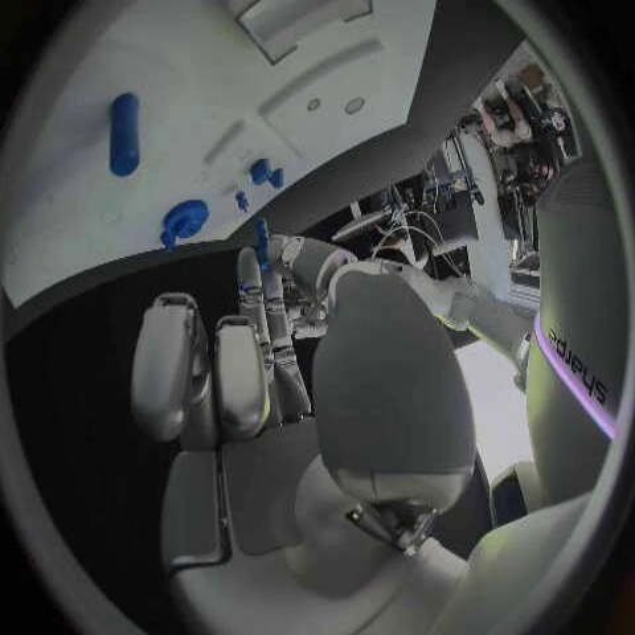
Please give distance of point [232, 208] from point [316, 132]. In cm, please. The distance is about 16.5 cm.
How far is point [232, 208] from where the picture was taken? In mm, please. The depth is 254 mm.
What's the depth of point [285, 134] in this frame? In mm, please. About 150 mm.
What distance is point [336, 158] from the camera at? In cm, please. The depth is 25.2 cm.
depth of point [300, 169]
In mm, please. 244 mm, roughly.
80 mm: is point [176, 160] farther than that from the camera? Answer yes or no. yes
